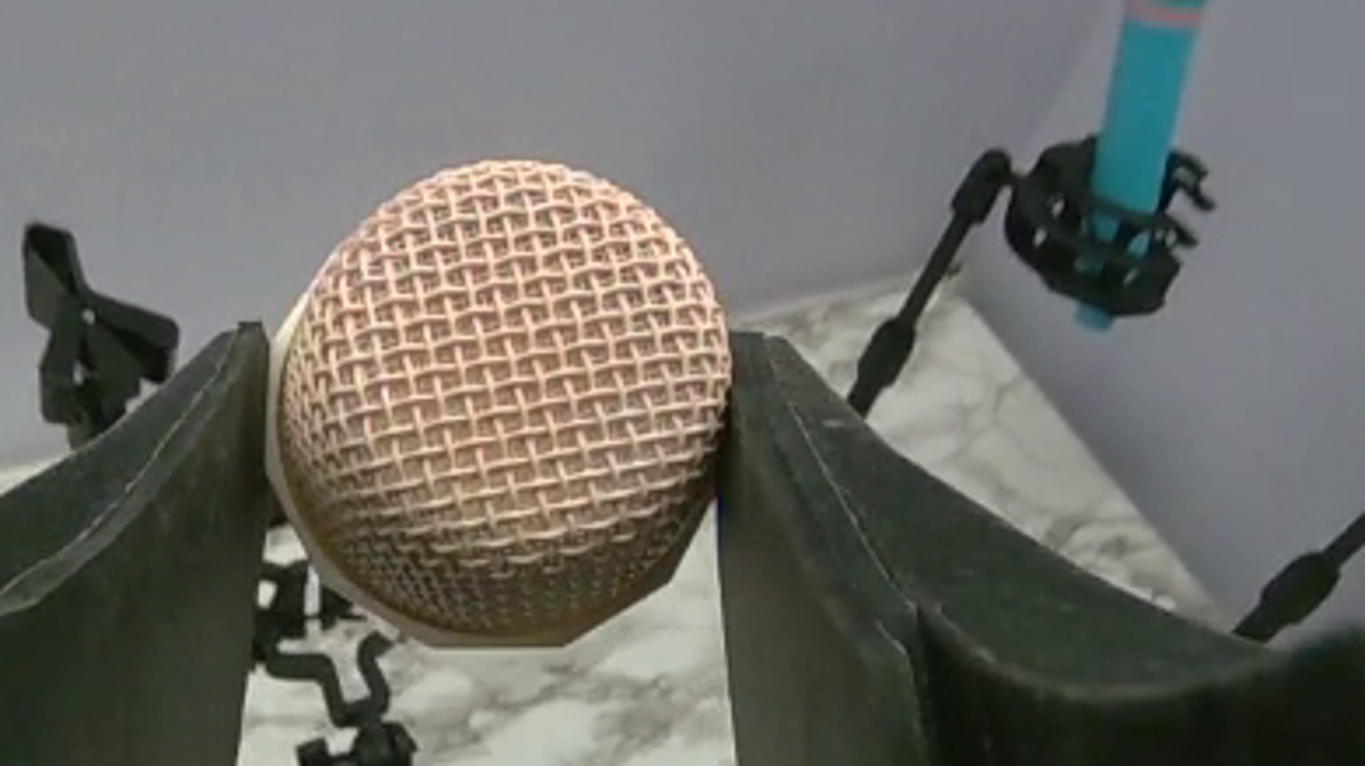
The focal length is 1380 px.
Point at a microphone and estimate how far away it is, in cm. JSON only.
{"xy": [505, 365], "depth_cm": 13.6}
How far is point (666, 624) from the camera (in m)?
0.786
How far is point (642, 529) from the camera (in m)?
0.133
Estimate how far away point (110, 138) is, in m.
0.653
